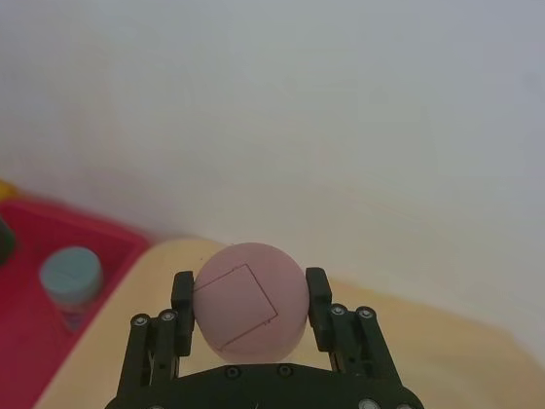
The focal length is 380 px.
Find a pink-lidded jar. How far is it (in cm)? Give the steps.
Pixel: (248, 324)
Opposite edges: (194, 303), (308, 303)
Apparent size = 308 − 194 = 114 px
Physical size ≈ 4.9 cm
Distance = focal length × physical size ÷ apparent size = 380 × 4.9 ÷ 114 = 16.3 cm
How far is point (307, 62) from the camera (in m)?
0.23
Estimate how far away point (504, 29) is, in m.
0.19
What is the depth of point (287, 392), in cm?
10.5
